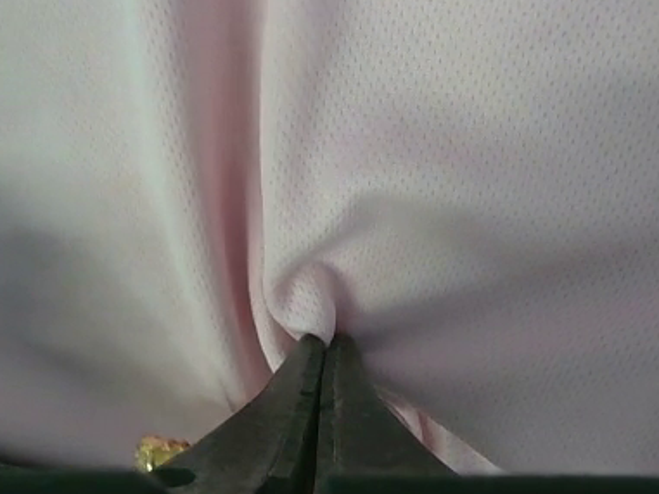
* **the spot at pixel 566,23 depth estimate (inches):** 4.3
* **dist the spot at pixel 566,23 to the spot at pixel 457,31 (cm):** 1.8
